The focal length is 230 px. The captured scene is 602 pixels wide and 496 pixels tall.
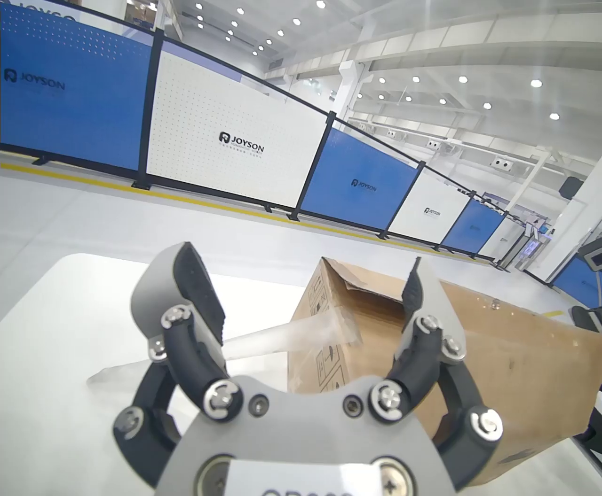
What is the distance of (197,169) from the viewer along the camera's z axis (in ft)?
6.53

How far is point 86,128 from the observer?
1.51m

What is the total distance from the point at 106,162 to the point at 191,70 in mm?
971

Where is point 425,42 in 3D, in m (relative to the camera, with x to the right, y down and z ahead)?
(2.682, -4.596, 4.663)

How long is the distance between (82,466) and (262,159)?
7.340ft

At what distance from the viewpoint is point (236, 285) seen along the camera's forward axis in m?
0.46

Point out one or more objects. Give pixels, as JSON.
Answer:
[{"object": "clear tape strip", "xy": [290, 336]}]

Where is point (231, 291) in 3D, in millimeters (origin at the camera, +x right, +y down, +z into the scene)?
(-145, 86, 440)

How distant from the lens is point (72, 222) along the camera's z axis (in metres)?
1.23

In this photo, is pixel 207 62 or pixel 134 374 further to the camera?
pixel 207 62

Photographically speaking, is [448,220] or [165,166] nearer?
[165,166]

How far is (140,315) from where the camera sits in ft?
0.27

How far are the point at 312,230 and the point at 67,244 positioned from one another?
1922mm

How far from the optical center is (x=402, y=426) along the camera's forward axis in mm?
56

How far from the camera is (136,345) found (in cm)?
29.5

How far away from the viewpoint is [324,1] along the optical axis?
530.5 centimetres

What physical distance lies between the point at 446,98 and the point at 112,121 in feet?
24.62
